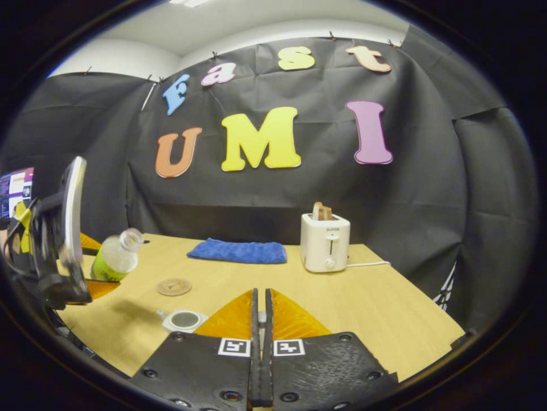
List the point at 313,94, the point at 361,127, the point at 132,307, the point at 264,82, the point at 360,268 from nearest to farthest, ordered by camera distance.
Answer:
the point at 132,307 < the point at 360,268 < the point at 361,127 < the point at 313,94 < the point at 264,82

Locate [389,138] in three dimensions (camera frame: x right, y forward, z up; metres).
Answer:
(0.440, 0.536, 0.288)

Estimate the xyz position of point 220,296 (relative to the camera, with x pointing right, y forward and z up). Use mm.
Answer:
(-119, 349, -233)

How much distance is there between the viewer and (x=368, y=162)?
58.5 centimetres

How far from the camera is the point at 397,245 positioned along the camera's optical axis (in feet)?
1.952

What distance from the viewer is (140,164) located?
863 mm

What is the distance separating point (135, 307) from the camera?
0.777ft

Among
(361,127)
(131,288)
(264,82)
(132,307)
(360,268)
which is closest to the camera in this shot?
(132,307)

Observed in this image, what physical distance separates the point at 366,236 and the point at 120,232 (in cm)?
134.9

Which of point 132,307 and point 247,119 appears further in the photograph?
point 247,119

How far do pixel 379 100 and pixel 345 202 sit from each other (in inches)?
20.53

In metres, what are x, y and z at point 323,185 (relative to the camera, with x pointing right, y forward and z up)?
(0.191, 0.665, 0.085)

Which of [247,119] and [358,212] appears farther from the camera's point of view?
[247,119]

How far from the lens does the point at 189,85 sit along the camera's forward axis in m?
0.827

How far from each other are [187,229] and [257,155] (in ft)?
1.711

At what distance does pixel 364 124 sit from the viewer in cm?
55.7

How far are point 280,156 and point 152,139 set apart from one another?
84.5cm

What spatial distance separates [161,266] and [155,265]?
0.024 meters

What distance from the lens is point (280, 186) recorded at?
71.4 cm

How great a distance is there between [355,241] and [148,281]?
0.756 meters

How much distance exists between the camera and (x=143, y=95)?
2.900ft

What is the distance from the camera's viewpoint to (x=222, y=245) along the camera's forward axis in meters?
0.680

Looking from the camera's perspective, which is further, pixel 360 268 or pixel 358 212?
pixel 358 212
